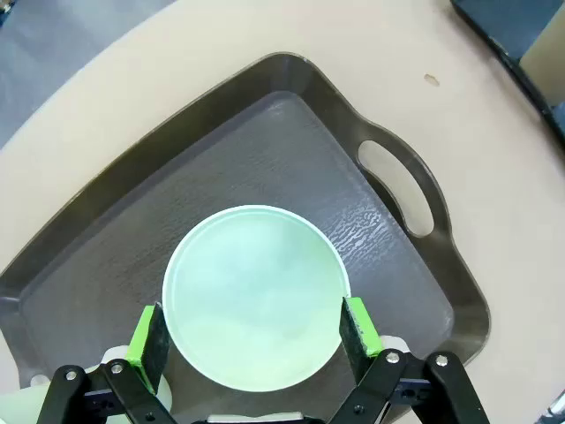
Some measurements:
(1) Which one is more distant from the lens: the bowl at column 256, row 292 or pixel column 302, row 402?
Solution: pixel column 302, row 402
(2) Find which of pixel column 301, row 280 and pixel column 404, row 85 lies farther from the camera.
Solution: pixel column 404, row 85
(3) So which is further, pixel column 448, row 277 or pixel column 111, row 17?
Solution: pixel column 111, row 17
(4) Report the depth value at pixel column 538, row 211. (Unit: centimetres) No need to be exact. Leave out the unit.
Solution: 23
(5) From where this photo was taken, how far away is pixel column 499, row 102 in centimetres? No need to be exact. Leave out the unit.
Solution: 25
